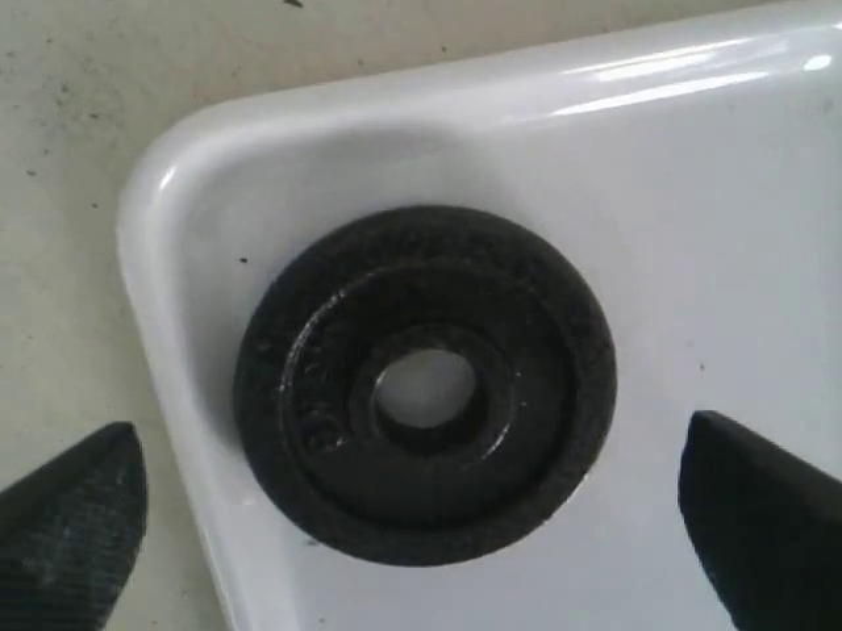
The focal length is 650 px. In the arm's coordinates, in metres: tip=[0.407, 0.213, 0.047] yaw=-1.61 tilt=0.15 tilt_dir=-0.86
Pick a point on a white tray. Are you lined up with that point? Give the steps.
White tray: pixel (671, 151)
Going straight down, the gripper lands at: (395, 370)
Offset right in the image: about 0.069 m
Offset up in the image: about 0.055 m
Image right, in the arm's axes = (cos(yaw), sin(yaw)) = (cos(-1.61), sin(-1.61)) = (-0.039, -0.999)
Image up, in the arm's axes = (-sin(yaw), cos(yaw)) = (0.999, -0.039)
Move = offset right * image right + offset up * image up = 0.069 * (-0.039, -0.999) + 0.055 * (0.999, -0.039) = (0.052, -0.071) m
New position = tip + move = (0.407, 0.213) + (0.052, -0.071) = (0.459, 0.142) m
Length of the move = sqrt(0.052^2 + (-0.071)^2) = 0.088 m
Lined up (within 0.02 m)? 0.088 >= 0.02, so no
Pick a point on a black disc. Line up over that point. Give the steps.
Black disc: pixel (404, 281)
Going straight down, the gripper lands at: (395, 370)
Offset right in the image: about 0.001 m
Offset up in the image: about 0.026 m
Image right, in the arm's axes = (cos(yaw), sin(yaw)) = (cos(-1.61), sin(-1.61)) = (-0.039, -0.999)
Image up, in the arm's axes = (-sin(yaw), cos(yaw)) = (0.999, -0.039)
Move = offset right * image right + offset up * image up = 0.001 * (-0.039, -0.999) + 0.026 * (0.999, -0.039) = (0.026, -0.002) m
New position = tip + move = (0.407, 0.213) + (0.026, -0.002) = (0.433, 0.211) m
Length of the move = sqrt(0.026^2 + (-0.002)^2) = 0.026 m
Already lined up (within 0.02 m)? 0.026 >= 0.02, so no
